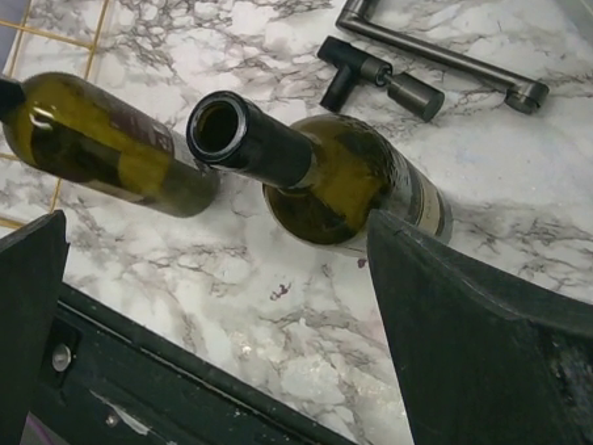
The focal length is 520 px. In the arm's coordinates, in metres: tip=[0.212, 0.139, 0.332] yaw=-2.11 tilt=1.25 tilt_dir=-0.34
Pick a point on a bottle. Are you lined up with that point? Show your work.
Bottle: pixel (326, 168)
Going straight down, the gripper lands at: (443, 289)
Error right in the picture ≈ -0.005 m
Error up in the picture ≈ 0.044 m
Picture right, in the arm's axes = (cos(yaw), sin(yaw)) = (cos(-2.11), sin(-2.11)) = (-0.513, -0.858)
Picture up, in the arm's axes = (-sin(yaw), cos(yaw)) = (0.858, -0.513)
Move = error right × picture right + error up × picture up = -0.005 × (-0.513, -0.858) + 0.044 × (0.858, -0.513) = (0.040, -0.018) m
New position = tip + move = (0.212, 0.139) + (0.040, -0.018) = (0.252, 0.121) m
Length of the move = √(0.040² + (-0.018)²) = 0.044 m
Lined up (within 0.02 m)? 0.044 ≥ 0.02, so no
